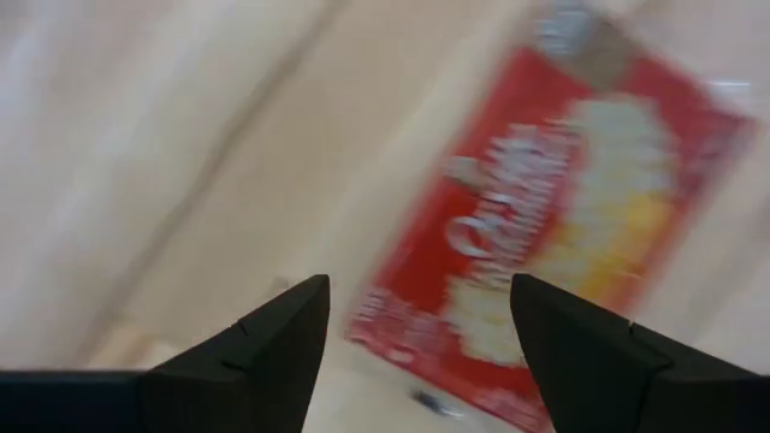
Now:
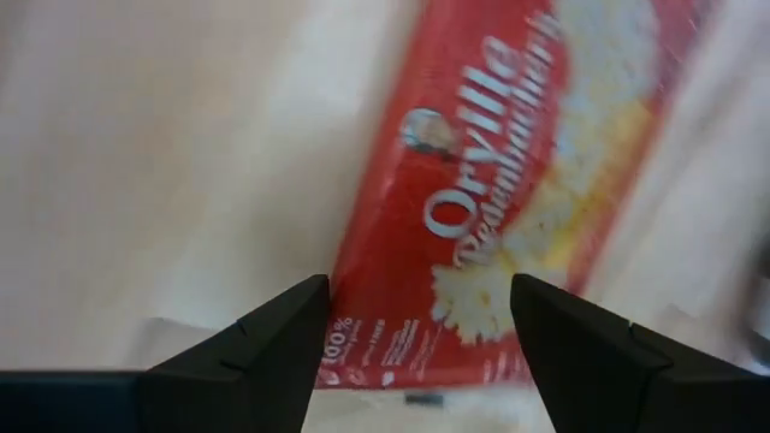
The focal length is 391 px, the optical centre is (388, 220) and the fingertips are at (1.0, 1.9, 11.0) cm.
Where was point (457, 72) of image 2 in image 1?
[488, 139]
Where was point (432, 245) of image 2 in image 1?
[452, 256]
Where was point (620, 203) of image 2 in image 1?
[644, 280]
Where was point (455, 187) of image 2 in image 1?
[476, 216]
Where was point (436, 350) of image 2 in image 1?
[444, 350]
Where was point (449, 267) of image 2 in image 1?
[465, 280]
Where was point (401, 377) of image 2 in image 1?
[412, 361]
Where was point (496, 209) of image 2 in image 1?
[512, 245]
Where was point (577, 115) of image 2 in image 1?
[593, 190]
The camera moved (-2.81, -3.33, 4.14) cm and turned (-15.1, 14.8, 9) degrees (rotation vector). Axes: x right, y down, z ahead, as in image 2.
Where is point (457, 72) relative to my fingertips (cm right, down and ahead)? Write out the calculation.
Same point in image 1: (488, 139)
Lens distortion: small
Without the rotation = (488, 139) rotated by (15.1, -14.8, -9) degrees = (366, 18)
Shift in x = 366 - 457 = -91 px
Pixels from centre = 366 - 388 = -22 px
Depth = (focal length * move right - pixels from centre * move ahead) / shift = (391 * (-2.81) - (-22) * 4.14) / (-91) = (-1098.71 - (-91.08)) / (-91) = -1007.63 / (-91) = 11.1 cm
Right of the camera = (x - centre x) * depth / focal length = (457 - 388) * 11.1 / 391 = 2.0 cm
Down from the camera = (y - centre y) * depth / focal length = (72 - 220) * 11.1 / 391 = -4.2 cm
From the fingertips = (right, down, depth) - fingertips = (2.0, -4.2, 11.1) - (1.0, 1.9, 11.0) = (1.0, -6.1, 0.1) cm
Between the fingers? no
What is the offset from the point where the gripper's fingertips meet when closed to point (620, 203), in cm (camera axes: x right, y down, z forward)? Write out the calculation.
Same point in image 1: (644, 280)
Lens distortion: small
Without the rotation = (644, 280) rotated by (15.1, -14.8, -9) degrees = (517, 146)
Shift in x = 517 - 620 = -103 px
Pixels from centre = 517 - 388 = 129 px
Depth = (focal length * move right - pixels from centre * move ahead) / shift = (391 * (-2.81) - 129 * 4.14) / (-103) = (-1098.71 - 534.06) / (-103) = -1632.77 / (-103) = 15.9 cm
Right of the camera = (x - centre x) * depth / focal length = (620 - 388) * 15.9 / 391 = 9.4 cm
Down from the camera = (y - centre y) * depth / focal length = (203 - 220) * 15.9 / 391 = -0.7 cm
From the fingertips = (right, down, depth) - fingertips = (9.4, -0.7, 15.9) - (1.0, 1.9, 11.0) = (8.4, -2.6, 4.9) cm
Between the fingers? no
